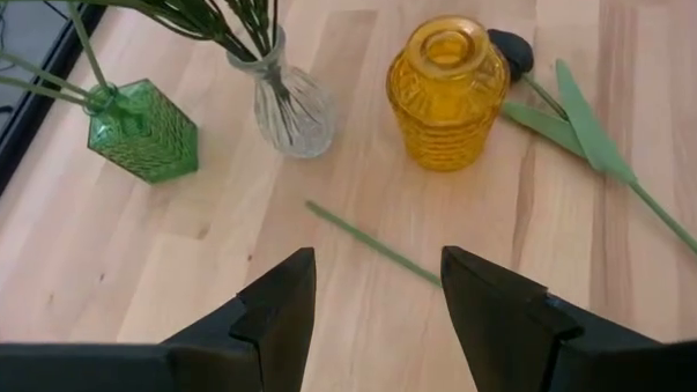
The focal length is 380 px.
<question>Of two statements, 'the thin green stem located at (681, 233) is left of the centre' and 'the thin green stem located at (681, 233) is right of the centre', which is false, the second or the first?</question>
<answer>the first</answer>
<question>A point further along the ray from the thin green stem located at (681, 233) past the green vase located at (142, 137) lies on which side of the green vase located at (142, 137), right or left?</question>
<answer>left</answer>
